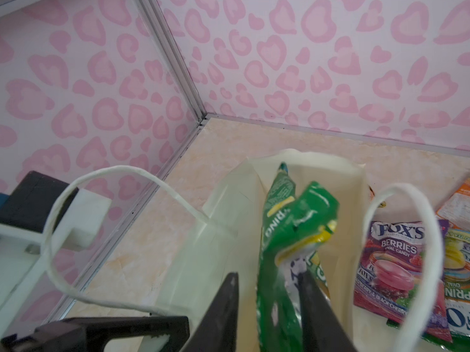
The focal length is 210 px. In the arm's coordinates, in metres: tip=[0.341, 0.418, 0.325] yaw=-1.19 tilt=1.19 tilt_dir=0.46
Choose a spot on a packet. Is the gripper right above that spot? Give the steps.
Packet: at (388, 275)
Going straight down, the gripper lands at: (273, 292)
Offset right in the image ≈ 0.134 m
Offset up in the image ≈ 0.070 m
Image right, in the arm's axes = (cos(yaw), sin(yaw)) = (cos(-1.19), sin(-1.19)) = (0.372, -0.928)
Image up, in the arm's axes = (-sin(yaw), cos(yaw)) = (0.928, 0.372)
Move = offset right · image right + offset up · image up = 0.134 · (0.372, -0.928) + 0.070 · (0.928, 0.372) = (0.115, -0.098) m
New position = tip + move = (0.341, 0.418) + (0.115, -0.098) = (0.456, 0.320) m
Length of the move = √(0.115² + (-0.098)²) = 0.151 m
Lined up (within 0.02 m)? 0.151 ≥ 0.02, so no
